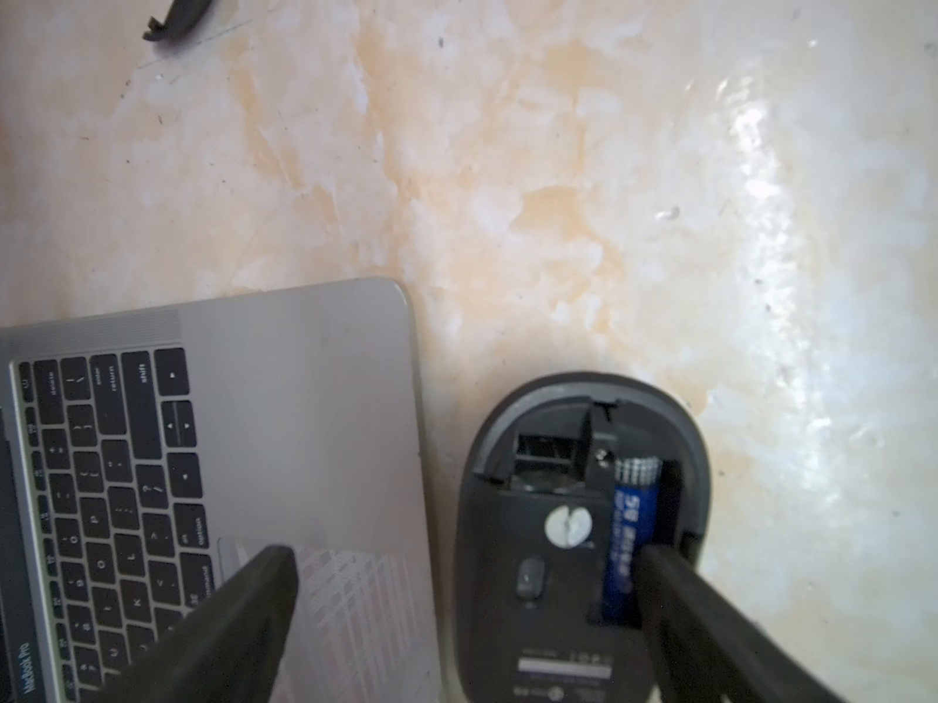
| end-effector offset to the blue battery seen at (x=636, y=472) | 3.9 centimeters to the right, 2.5 centimeters up, 0.5 centimeters forward |
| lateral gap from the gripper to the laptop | 14.4 centimeters to the left |
